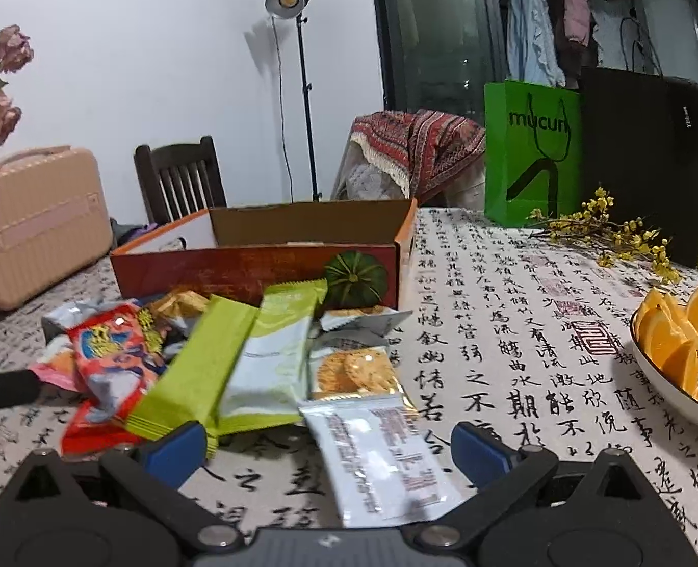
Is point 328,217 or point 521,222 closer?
point 328,217

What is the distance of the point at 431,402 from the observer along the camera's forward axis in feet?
0.751

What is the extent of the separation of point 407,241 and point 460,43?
2.013m

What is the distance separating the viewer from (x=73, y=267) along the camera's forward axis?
562 mm

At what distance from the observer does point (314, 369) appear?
0.754ft

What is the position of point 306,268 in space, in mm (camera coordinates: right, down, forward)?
(-37, -13, 325)

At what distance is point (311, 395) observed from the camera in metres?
0.211

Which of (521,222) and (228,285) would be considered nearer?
(228,285)

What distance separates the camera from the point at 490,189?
66.9 centimetres

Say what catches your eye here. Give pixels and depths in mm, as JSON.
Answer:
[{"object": "open orange cardboard box", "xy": [254, 268], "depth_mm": 336}, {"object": "biscuit packet", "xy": [356, 370], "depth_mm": 232}, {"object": "white packet", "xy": [381, 462], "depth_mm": 165}]

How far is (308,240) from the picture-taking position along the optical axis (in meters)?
0.559

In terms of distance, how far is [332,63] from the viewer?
1725mm

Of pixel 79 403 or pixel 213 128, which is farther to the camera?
pixel 213 128

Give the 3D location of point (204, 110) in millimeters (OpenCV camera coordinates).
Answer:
(-541, -686, 1289)

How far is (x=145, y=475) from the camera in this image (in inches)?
2.57

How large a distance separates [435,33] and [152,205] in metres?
1.748

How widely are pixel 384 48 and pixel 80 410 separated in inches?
84.32

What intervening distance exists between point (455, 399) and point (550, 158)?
545 mm
